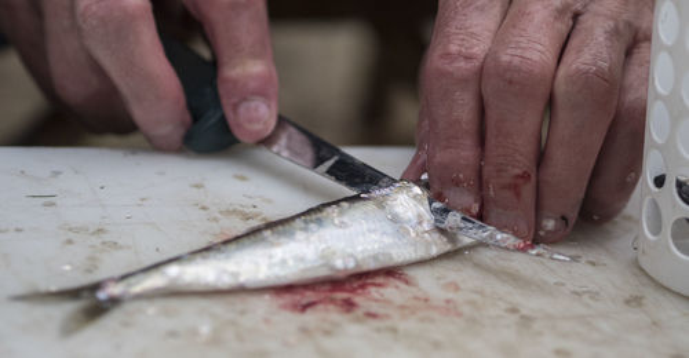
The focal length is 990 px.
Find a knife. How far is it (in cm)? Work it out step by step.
Pixel: (310, 152)
Edge pixels: (166, 53), (571, 259)
Apparent size = sqrt((571 - 166)^2 + (259 - 53)^2) = 454 px
Physical size: about 18.4 cm
Depth = focal length * physical size / apparent size = 990 * 18.4 / 454 = 40.1 cm
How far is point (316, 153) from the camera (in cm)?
38.6
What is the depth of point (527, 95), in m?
0.333
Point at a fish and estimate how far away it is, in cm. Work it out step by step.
Pixel: (292, 251)
Edge pixels: (15, 296), (470, 238)
Apparent size = sqrt((470 - 15)^2 + (296 - 238)^2) = 459 px
Physical size: about 14.4 cm
Depth = focal length * physical size / apparent size = 990 * 14.4 / 459 = 31.1 cm
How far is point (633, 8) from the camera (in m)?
0.353
